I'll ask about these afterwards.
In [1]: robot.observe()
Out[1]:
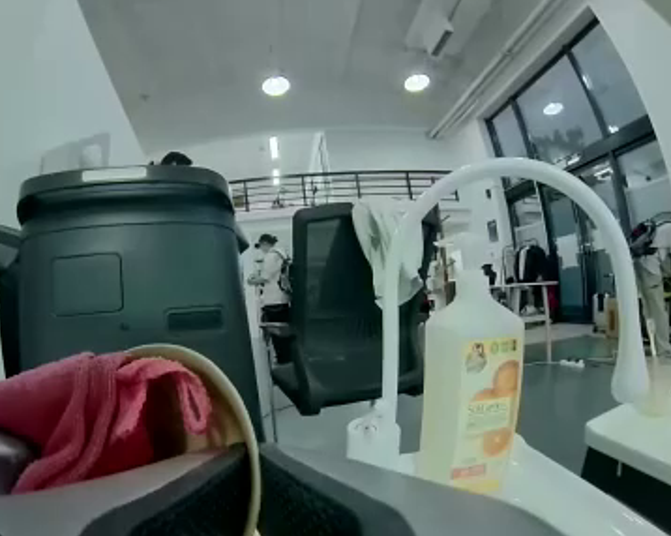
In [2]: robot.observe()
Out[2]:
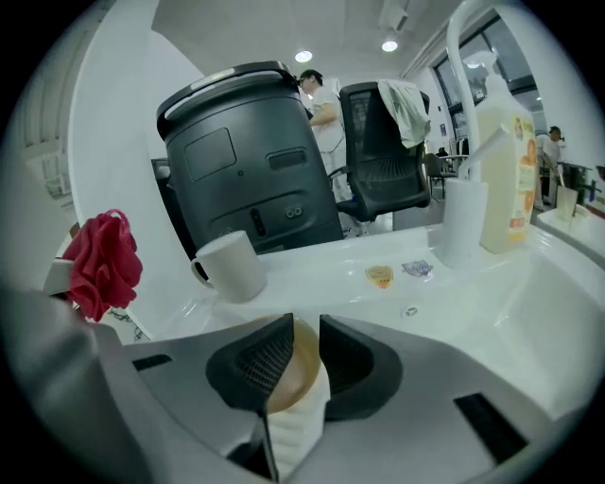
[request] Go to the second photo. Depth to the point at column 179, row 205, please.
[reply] 15.5 in.
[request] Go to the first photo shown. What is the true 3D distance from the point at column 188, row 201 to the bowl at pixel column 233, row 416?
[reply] 23.6 in.
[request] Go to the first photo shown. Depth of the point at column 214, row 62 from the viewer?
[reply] 174.7 in.
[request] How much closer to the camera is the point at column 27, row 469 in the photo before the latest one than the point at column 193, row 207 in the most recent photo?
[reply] 13.7 in.
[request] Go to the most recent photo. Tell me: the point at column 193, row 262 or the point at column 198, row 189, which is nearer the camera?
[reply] The point at column 193, row 262.
